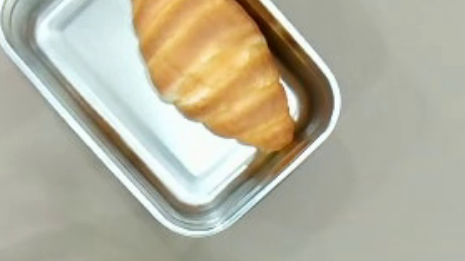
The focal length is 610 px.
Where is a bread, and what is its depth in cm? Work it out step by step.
Location: (213, 67)
Edges: (151, 74), (258, 27)
Apparent span = √((258 − 151)² + (74 − 27)²) = 117 px
True span ≈ 6.7 cm
Distance from the camera = focal length × true span / apparent span = 610 × 6.7 / 117 = 34.9 cm
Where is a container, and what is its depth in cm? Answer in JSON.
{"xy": [64, 14], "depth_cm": 37.8}
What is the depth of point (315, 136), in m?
0.333
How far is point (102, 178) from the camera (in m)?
0.388
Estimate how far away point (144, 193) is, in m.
0.339
